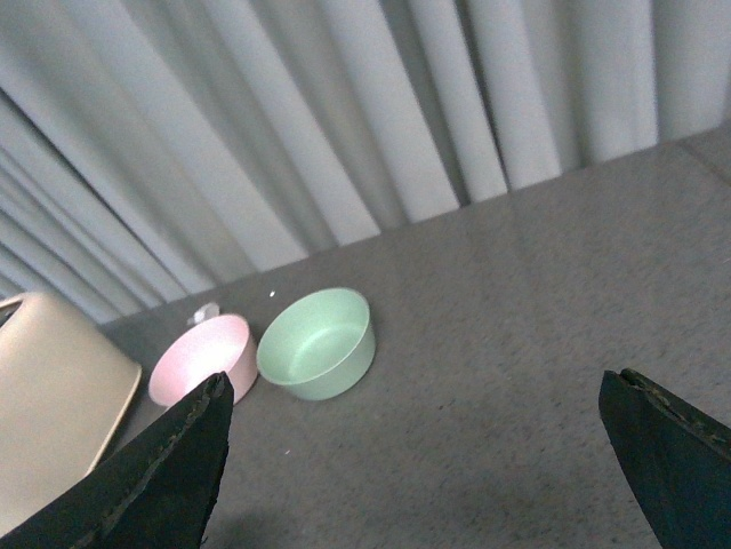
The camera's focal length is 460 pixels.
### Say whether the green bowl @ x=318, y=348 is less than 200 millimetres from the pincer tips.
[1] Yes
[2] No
2

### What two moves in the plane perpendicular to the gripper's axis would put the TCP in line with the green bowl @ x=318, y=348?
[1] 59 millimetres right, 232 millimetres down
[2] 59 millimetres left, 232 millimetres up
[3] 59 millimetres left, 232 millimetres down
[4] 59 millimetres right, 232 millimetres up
3

